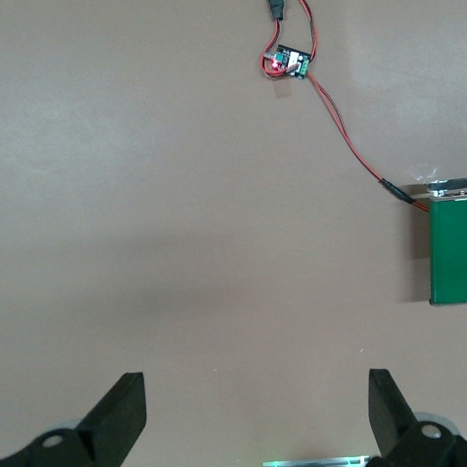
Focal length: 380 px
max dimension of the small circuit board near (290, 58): 0.050 m
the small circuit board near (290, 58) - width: 0.033 m
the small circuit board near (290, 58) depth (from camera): 0.534 m
